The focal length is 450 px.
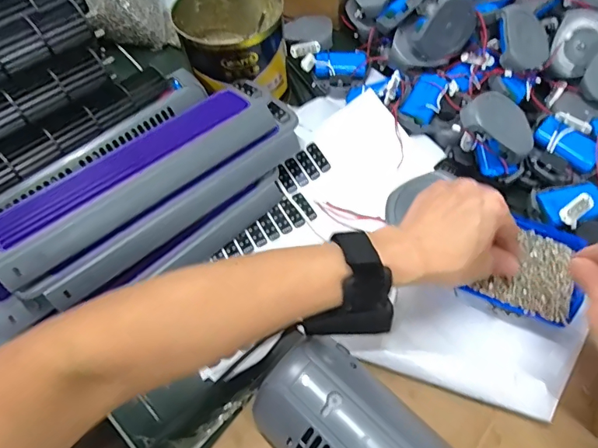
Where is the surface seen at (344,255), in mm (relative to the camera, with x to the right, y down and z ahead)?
(31, 20, 299)

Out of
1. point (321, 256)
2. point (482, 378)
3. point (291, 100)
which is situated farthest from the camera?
point (291, 100)

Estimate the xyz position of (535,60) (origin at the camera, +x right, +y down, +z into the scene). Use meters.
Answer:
(0.268, -0.186, 0.488)

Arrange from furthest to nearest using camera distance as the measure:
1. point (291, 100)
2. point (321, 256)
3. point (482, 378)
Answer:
point (291, 100) → point (482, 378) → point (321, 256)

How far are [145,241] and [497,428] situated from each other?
1.095 ft

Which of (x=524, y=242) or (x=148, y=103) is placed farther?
(x=148, y=103)

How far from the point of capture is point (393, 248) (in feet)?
1.002

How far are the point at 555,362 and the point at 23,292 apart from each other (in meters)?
0.435

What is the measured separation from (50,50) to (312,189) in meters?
0.282

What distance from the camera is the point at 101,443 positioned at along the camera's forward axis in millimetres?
607

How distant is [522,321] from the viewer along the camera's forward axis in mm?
403

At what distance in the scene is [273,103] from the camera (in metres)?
0.462

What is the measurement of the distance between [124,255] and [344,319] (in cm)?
20.2

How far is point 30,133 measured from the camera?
432mm

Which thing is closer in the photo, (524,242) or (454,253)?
(454,253)

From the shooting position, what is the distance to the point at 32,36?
0.408 metres

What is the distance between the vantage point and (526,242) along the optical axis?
40.2cm

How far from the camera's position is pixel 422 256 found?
31.0 centimetres

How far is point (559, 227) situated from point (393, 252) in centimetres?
21.9

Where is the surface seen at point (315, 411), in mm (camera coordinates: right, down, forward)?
(12, 123, 304)

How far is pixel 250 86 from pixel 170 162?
11.9 centimetres

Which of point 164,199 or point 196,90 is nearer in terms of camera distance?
point 164,199

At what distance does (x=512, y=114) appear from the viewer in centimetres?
45.6
